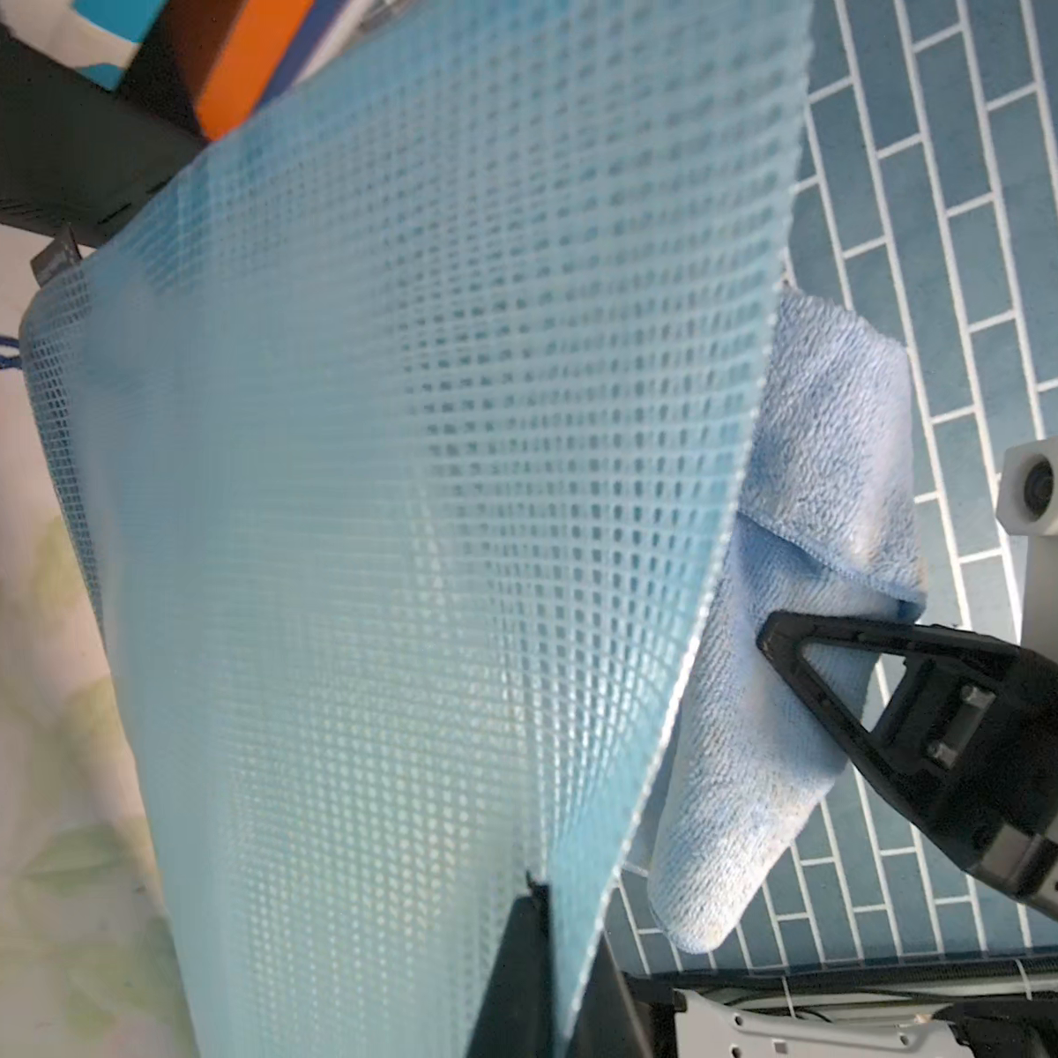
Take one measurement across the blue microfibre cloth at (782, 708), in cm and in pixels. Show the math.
Physical size ≈ 22.6 cm
Edge pixels: (719, 944), (883, 335)
Size in pixels = sqrt((883 - 719)^2 + (944 - 335)^2) = 631 px
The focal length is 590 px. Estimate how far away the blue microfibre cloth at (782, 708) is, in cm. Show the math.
Depth = focal length * physical size / size in pixels = 590 * 22.6 / 631 = 21.1 cm
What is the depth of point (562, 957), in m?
0.072
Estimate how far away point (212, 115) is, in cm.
25.4
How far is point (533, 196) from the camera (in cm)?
6.4
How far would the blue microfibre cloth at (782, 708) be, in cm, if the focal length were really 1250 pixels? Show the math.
Depth = focal length * physical size / size in pixels = 1250 * 22.6 / 631 = 44.8 cm
